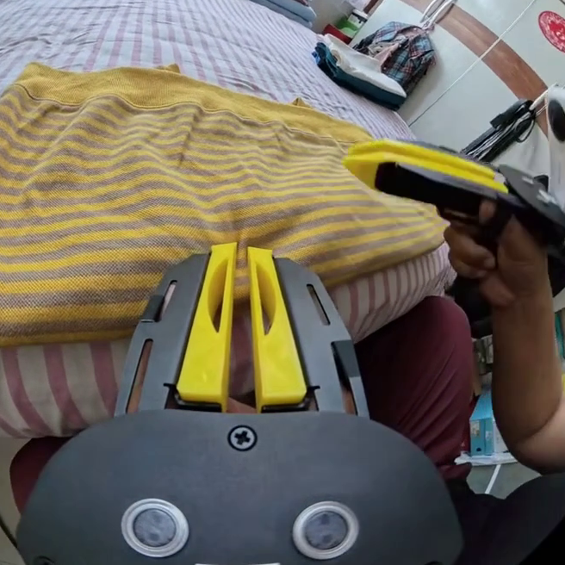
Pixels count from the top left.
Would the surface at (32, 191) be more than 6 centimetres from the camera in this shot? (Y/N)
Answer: Y
